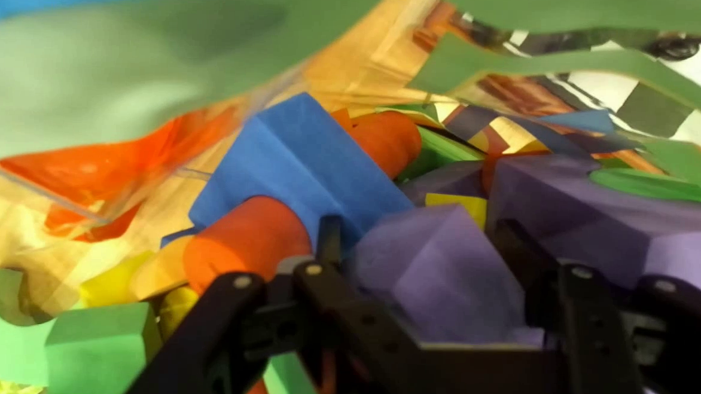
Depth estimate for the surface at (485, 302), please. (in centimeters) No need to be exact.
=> 13
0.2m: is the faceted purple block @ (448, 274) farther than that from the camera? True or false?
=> False
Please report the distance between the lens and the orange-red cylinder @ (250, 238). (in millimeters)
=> 163
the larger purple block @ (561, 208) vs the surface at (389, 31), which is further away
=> surface at (389, 31)
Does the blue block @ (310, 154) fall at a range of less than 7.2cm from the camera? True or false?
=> False
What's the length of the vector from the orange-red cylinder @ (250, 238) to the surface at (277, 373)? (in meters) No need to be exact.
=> 0.05
